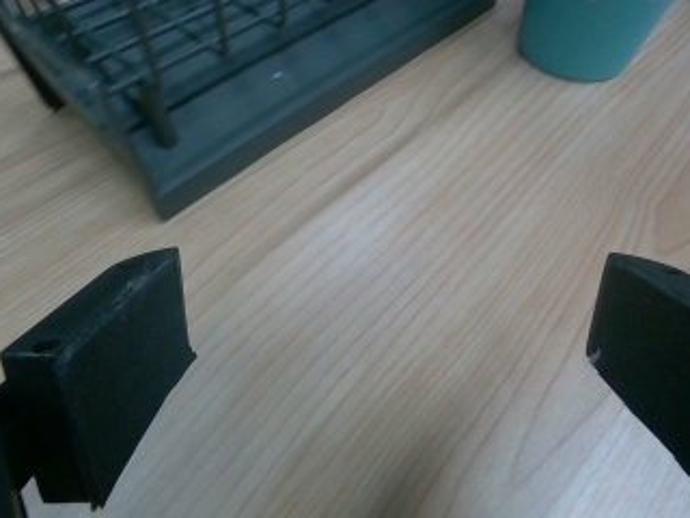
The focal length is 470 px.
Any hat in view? No.
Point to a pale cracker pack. Not in this picture.
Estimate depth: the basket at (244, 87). 19.6 cm.
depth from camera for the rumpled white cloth Not in this picture.
